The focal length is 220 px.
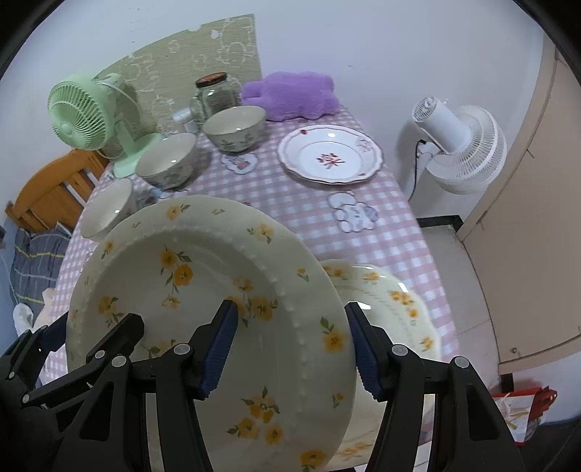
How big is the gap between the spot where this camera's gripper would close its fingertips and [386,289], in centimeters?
13.1

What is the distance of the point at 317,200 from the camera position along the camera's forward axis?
321mm

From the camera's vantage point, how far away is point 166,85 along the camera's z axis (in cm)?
39.8

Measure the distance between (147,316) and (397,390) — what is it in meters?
0.15

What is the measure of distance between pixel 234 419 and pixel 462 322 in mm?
1200

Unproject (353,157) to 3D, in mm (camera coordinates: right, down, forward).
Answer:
(114, -162, 361)

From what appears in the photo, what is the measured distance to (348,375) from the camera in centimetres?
8.4

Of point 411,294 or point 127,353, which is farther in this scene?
point 411,294

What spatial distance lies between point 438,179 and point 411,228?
1.156ft

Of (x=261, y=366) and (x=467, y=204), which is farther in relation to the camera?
(x=467, y=204)

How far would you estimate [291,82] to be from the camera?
39.5 cm

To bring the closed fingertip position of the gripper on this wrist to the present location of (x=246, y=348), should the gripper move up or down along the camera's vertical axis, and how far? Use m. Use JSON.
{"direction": "down", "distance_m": 0.019}

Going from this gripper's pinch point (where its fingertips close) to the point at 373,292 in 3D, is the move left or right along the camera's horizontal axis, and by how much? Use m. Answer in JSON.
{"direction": "right", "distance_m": 0.087}

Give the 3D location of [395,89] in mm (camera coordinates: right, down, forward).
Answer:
(307, -458, 465)

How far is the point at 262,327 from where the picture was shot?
0.368 feet

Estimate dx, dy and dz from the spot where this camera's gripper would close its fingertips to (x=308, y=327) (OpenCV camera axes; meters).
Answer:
(0.008, -0.002, -0.035)

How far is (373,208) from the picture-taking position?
30.7cm

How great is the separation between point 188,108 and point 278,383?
54.7 centimetres

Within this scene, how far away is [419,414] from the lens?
4.3 centimetres

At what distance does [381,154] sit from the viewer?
327 millimetres

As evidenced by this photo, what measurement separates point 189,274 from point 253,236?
53 mm

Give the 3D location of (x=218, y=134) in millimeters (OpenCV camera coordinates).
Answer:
(-118, -190, 326)

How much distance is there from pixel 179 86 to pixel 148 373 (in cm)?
62.4

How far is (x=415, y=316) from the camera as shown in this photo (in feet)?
0.63

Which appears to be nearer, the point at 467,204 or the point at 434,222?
the point at 467,204

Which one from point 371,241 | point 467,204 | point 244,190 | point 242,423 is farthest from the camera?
point 467,204

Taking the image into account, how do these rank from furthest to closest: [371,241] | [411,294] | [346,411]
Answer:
1. [371,241]
2. [411,294]
3. [346,411]
